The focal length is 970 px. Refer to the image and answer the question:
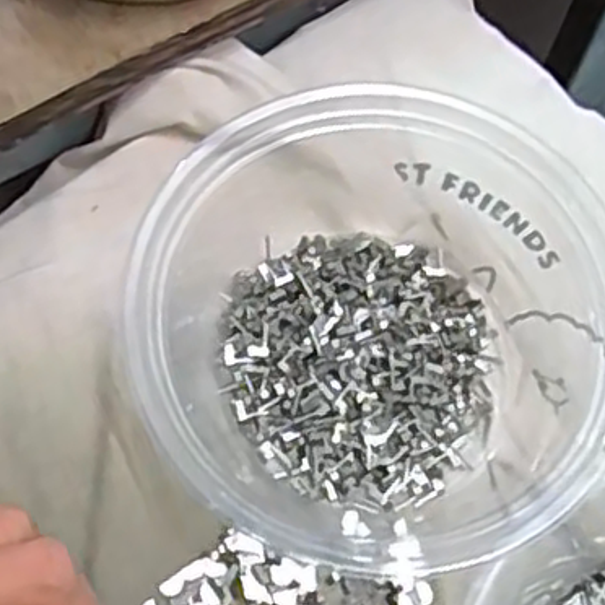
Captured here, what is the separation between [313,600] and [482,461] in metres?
0.065

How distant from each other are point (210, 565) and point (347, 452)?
51 millimetres

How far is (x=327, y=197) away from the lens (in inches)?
12.96

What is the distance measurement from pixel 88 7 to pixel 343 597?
207 millimetres

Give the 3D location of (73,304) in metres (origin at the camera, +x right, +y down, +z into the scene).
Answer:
(-0.072, 0.001, 0.310)

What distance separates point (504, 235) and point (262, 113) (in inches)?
4.13

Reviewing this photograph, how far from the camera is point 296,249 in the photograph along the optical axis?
12.54 inches

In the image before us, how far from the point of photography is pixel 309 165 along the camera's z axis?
0.332m

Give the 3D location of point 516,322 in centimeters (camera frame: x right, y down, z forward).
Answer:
(7.0, 0.6, 32.3)

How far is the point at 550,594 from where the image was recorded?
0.274 metres

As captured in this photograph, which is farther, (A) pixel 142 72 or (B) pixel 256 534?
(A) pixel 142 72

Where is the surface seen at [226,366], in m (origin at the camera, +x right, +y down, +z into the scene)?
(-0.023, 0.019, 0.302)

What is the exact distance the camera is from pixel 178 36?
1.066ft

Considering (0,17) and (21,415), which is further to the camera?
(0,17)

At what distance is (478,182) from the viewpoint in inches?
13.50

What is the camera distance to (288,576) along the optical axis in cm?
27.8

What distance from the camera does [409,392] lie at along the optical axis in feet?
0.997

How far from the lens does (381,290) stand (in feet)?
1.029

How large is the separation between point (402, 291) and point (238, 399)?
6.3cm

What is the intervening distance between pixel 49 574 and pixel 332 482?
0.095m

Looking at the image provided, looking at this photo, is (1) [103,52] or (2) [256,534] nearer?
(2) [256,534]
